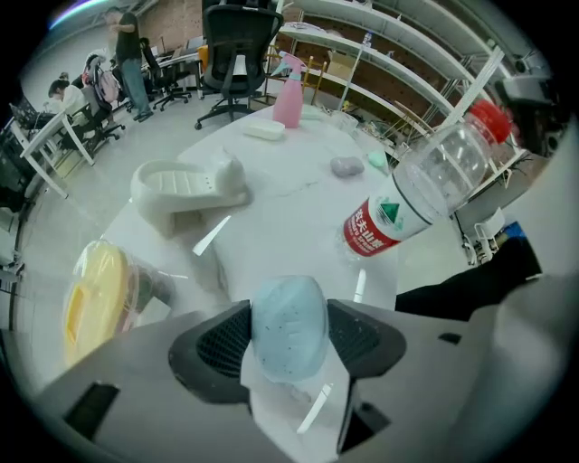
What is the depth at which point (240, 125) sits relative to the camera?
31.2 cm

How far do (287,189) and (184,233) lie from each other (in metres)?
0.180

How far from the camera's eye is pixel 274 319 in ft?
0.257

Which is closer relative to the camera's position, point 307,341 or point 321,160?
point 307,341

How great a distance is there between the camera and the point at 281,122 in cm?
33.1

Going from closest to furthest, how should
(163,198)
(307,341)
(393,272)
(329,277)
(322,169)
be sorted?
(307,341), (163,198), (329,277), (393,272), (322,169)

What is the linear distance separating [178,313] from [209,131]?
4.697ft

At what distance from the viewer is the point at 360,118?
136.7 cm

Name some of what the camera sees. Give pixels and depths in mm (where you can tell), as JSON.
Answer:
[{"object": "yellow oval soap box", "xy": [95, 299]}, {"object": "red cap", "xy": [490, 121]}, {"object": "cream ribbed soap dish", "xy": [185, 185], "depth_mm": 142}, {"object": "white table", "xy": [298, 194], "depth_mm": 236}]

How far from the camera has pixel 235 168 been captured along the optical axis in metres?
0.170

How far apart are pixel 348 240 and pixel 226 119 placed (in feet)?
5.446

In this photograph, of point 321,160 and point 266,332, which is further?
point 321,160

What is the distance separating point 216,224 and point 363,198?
0.291 metres

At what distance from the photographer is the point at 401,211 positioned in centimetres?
9.7

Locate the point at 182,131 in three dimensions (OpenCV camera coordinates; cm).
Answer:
(-98.9, -97.3, 91.6)

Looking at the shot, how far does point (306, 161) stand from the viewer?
28.5 centimetres

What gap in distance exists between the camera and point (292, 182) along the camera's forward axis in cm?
24.7

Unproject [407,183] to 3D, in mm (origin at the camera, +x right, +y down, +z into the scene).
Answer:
(99, -42, 86)
